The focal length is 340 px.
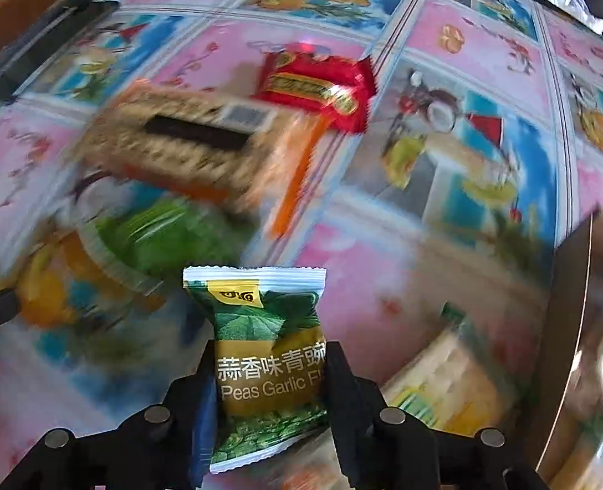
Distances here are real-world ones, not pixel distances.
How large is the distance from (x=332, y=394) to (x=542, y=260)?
14.0 centimetres

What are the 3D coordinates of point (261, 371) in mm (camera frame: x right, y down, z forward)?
(-12, 39, 100)

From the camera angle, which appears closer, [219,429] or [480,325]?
[219,429]

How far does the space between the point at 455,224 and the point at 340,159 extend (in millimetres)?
66

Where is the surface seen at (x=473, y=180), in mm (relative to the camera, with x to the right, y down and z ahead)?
(94, -35, 168)

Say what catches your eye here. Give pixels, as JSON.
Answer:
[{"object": "yellow-green cracker pack", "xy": [448, 378]}, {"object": "cardboard box", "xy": [575, 300]}]

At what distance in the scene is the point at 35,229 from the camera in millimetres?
155

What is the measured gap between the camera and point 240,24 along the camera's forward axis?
0.227 m

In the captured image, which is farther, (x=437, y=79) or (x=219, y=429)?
(x=437, y=79)

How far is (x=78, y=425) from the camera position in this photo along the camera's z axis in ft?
0.375

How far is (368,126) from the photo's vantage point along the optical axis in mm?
178

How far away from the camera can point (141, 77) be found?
20.3 centimetres

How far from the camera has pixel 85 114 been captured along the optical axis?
191mm

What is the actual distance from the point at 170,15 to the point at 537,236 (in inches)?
13.09

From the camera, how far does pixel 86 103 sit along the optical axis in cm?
19.6

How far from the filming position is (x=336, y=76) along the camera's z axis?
0.586 feet

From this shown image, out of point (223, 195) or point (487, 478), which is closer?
point (487, 478)

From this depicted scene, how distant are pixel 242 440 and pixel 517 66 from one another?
325 mm
